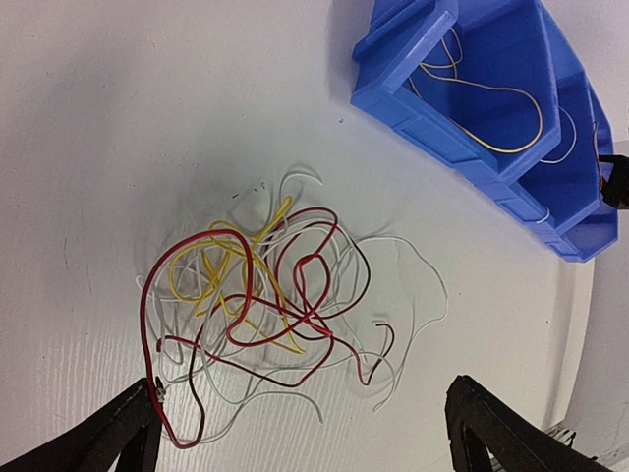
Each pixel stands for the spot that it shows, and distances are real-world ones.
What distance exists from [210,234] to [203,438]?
0.448 feet

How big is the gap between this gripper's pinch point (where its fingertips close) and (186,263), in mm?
125

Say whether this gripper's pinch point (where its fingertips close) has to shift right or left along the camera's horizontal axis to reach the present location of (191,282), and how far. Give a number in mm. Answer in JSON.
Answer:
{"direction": "left", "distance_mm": 68}

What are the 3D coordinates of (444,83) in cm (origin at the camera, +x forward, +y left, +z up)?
(30.6, -14.6, 15.4)

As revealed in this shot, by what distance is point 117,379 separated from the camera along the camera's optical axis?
166 millimetres

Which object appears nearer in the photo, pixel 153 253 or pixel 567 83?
pixel 153 253

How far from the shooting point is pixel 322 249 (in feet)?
0.770

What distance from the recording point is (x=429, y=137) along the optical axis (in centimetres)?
24.2

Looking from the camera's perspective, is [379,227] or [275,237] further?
[379,227]

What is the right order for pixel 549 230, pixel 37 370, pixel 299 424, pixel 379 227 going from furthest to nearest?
pixel 549 230 > pixel 379 227 > pixel 299 424 > pixel 37 370

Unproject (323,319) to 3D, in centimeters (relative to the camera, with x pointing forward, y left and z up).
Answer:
(23.3, -1.4, -6.3)

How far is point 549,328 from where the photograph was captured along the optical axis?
436 mm

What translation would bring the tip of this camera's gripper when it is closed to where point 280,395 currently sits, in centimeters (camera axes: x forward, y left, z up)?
(12.2, 1.6, -6.2)

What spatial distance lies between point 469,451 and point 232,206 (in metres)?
0.179

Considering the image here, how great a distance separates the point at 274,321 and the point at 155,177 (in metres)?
0.118

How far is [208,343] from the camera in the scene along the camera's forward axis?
0.639 feet

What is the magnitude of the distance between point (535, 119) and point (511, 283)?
220mm

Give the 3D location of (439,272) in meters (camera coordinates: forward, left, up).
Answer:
(0.293, -0.126, -0.039)

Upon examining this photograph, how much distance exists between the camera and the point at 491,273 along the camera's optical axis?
13.33 inches

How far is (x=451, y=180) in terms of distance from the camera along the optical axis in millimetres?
308

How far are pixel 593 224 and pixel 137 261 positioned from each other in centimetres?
58.0

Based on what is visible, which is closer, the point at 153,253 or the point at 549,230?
the point at 153,253

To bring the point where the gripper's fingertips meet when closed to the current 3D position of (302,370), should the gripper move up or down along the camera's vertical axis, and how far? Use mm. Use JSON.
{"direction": "down", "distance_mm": 46}

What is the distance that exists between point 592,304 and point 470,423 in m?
0.826

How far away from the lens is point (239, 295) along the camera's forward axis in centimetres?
20.6

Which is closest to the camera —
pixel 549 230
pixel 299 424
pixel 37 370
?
pixel 37 370

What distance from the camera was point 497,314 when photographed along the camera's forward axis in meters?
0.346
